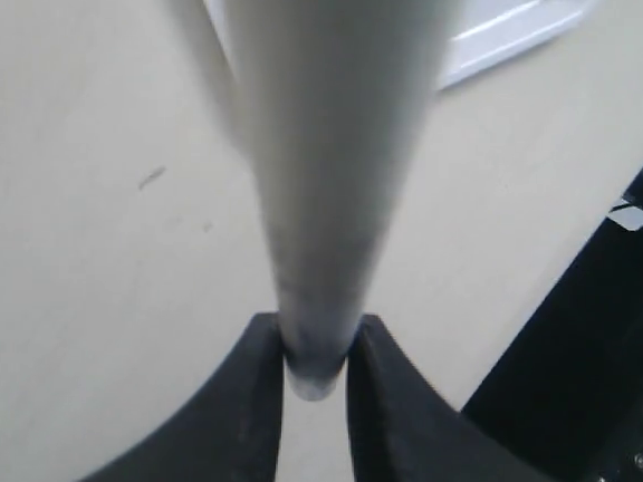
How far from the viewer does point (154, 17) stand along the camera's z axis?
218 millimetres

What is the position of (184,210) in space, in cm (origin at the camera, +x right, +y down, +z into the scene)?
(-6.0, -1.4, 24.2)

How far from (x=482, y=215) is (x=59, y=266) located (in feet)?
0.673

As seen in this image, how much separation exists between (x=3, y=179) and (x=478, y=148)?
216mm

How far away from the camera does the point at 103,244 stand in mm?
235

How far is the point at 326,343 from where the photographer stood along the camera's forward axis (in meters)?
0.115

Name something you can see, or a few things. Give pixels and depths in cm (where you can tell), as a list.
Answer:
- tray (525,15): 26.6 cm
- stick (335,144)

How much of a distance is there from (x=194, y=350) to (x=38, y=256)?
0.263ft

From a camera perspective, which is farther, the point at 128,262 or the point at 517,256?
the point at 517,256

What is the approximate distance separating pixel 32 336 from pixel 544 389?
280mm

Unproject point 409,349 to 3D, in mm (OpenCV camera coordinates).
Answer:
(47, 58, 300)

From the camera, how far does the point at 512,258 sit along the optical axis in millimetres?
305

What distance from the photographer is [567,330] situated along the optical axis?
342mm

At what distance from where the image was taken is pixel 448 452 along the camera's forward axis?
0.233ft

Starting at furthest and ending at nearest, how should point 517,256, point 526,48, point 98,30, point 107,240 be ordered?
point 517,256, point 526,48, point 107,240, point 98,30

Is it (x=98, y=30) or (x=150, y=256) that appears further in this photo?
(x=150, y=256)

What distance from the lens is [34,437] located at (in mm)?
249

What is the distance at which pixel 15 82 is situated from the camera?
209 mm
